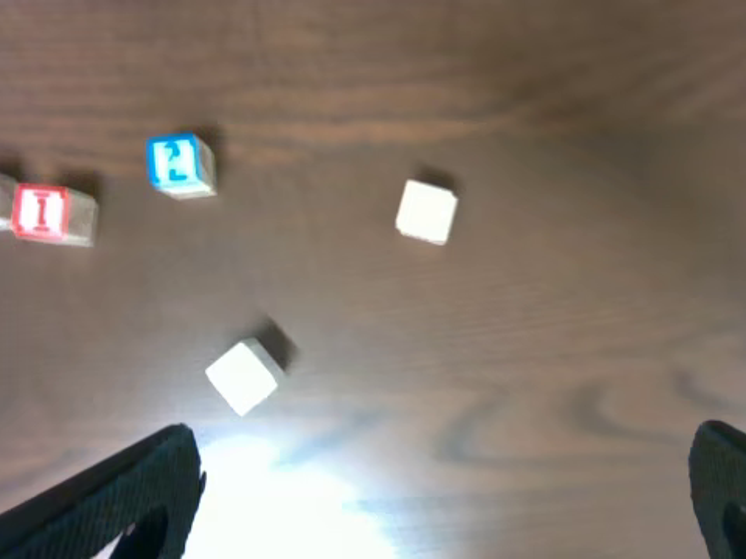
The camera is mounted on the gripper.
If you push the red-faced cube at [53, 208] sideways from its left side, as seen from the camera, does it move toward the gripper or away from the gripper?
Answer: toward the gripper
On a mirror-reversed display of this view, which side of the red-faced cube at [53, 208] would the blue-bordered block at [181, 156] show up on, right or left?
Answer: left
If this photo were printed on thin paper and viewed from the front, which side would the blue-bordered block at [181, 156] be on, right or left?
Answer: left
